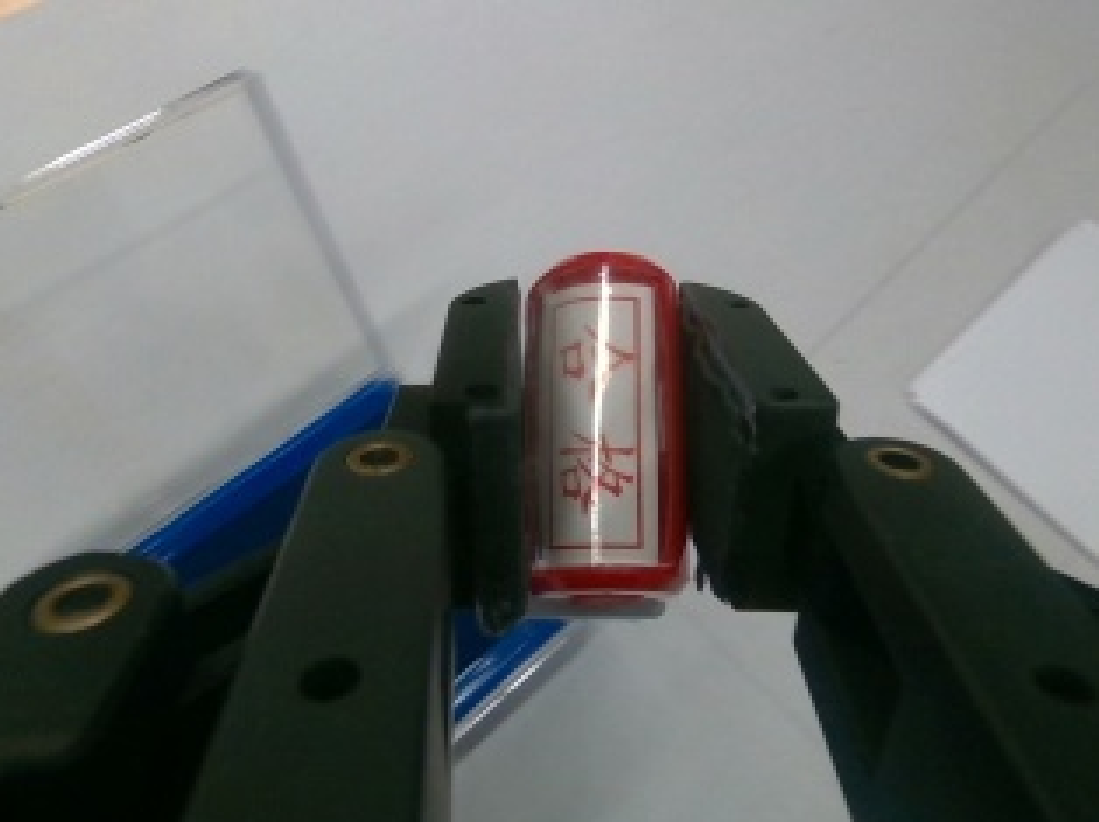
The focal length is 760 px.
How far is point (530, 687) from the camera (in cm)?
18.9
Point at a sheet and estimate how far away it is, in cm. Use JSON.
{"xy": [1097, 421], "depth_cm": 22.9}
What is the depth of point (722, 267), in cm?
25.0
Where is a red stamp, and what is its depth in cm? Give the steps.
Position in the image: (603, 428)
Edge pixels: (605, 253), (605, 606)
Size in the image = 606 - 253 = 353 px
Real size: about 4.9 cm
Distance = focal length * real size / size in the image = 760 * 4.9 / 353 = 10.5 cm
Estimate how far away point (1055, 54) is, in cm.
30.4
